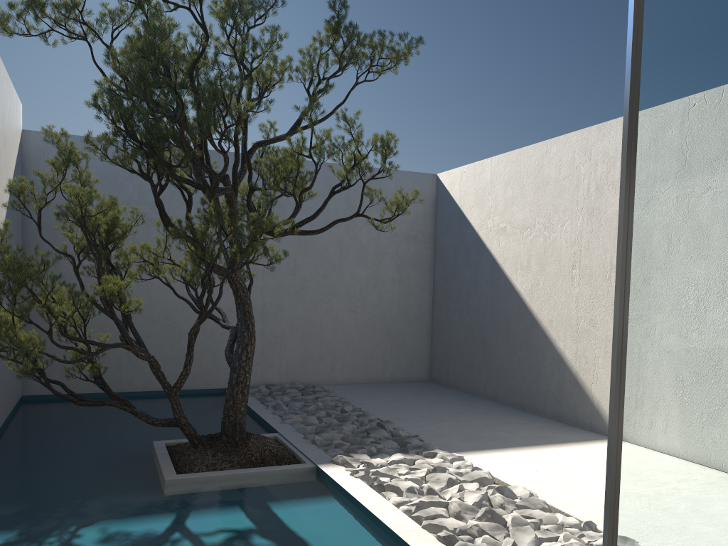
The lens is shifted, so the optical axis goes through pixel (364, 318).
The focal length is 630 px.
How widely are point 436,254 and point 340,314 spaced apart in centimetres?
153

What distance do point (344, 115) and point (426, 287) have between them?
15.6 ft

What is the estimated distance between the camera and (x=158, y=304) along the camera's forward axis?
7064mm

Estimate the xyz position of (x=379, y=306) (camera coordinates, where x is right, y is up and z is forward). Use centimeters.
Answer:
(20, 15, 811)

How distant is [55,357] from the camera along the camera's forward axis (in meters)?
3.38

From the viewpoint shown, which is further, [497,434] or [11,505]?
[497,434]

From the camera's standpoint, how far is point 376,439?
5.07 m

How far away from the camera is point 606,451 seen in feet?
16.2

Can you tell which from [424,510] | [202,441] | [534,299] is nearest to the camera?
[424,510]

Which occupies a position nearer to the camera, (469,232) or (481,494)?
(481,494)

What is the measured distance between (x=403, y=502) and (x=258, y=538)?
2.91ft

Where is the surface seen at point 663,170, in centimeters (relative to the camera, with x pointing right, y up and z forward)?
(98, 48, 205)

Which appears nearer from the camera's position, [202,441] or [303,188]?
[303,188]

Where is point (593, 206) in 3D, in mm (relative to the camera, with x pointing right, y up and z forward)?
(2071, 1012, 5679)

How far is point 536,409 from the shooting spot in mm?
6399

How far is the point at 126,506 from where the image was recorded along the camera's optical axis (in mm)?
3592

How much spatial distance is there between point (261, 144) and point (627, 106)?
2663 millimetres

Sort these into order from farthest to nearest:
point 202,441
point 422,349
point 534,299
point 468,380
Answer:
point 422,349, point 468,380, point 534,299, point 202,441

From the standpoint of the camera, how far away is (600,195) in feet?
18.4

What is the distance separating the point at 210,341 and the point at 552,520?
489 centimetres

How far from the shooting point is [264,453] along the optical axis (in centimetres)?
445

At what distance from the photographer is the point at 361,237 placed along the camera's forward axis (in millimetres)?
7956

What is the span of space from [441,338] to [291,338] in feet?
6.44
